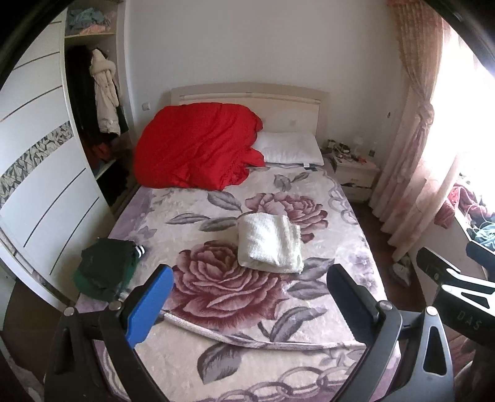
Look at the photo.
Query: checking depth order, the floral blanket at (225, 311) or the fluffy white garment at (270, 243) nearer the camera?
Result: The closer one is the floral blanket.
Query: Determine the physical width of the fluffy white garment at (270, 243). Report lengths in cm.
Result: Looks like 27.6 centimetres.
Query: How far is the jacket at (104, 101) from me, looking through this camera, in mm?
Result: Approximately 1144 millimetres.
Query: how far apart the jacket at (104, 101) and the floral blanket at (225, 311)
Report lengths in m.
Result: About 1.952 metres apart.
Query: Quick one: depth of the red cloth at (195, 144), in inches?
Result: About 46.7 inches.
